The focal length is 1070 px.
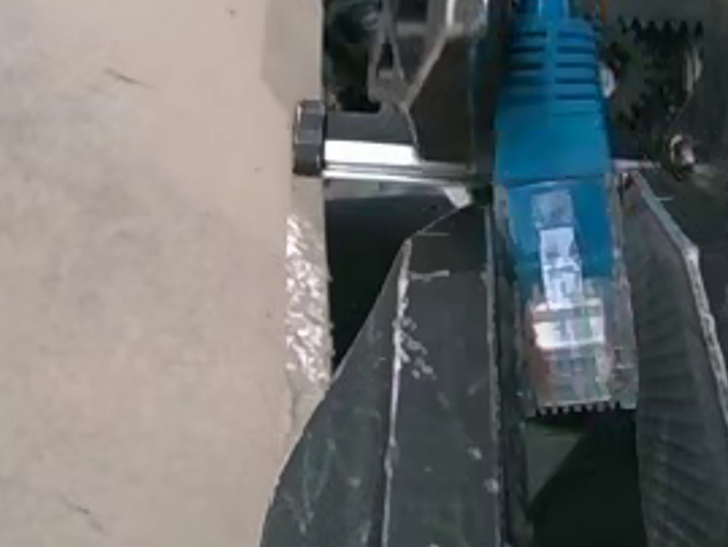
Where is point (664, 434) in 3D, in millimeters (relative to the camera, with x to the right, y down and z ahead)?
(22, 12, 78)

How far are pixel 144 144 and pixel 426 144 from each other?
1.141ft

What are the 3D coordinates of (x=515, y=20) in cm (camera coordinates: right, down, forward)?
(1.6, -2.6, 10.8)

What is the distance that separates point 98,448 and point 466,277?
9.62 inches

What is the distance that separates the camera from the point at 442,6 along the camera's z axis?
0.103m

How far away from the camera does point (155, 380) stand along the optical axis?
345 mm

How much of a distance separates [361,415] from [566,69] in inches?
1.96

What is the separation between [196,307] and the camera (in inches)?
15.32

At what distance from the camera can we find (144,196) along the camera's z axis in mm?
416

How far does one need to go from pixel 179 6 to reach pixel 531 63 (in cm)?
49.9

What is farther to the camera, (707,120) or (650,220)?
(707,120)

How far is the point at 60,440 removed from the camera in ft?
0.976

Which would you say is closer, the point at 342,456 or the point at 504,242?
the point at 342,456

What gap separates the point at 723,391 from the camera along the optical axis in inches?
2.65

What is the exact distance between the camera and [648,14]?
0.153 m

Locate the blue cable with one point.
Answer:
[531, 69]

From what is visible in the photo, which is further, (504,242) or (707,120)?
(707,120)

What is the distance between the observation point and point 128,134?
43.8 centimetres
